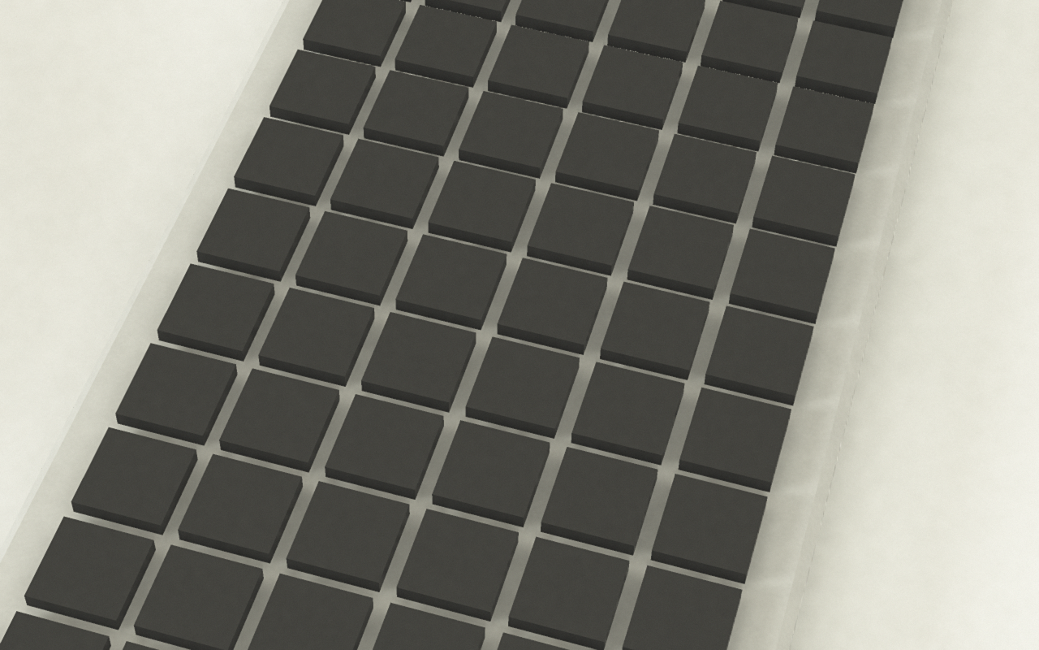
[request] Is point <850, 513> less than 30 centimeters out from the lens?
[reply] No
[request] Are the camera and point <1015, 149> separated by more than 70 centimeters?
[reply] No
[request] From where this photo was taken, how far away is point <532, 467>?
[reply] Roughly 38.5 centimeters
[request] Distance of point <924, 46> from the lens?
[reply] Roughly 45.3 centimeters
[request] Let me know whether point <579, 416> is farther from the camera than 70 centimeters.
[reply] No
